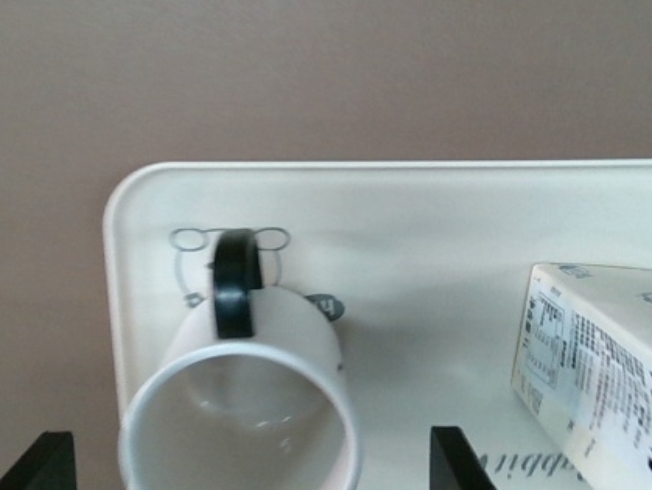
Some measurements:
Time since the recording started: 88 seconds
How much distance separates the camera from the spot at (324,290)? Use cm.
31.5 cm.
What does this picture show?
A white mug with a black handle lies on its side in a white tray with a printed box nearby, on a brownish surface, with dark gripper tips at the bottom edge.
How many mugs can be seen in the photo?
Just one
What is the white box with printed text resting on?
A white tray
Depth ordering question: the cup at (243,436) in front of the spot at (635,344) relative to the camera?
Nope.
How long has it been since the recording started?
It has been 88 seconds since the recording started.
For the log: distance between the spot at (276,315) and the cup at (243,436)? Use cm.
8.7 cm.
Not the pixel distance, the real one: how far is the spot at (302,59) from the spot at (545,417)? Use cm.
20.3 cm.
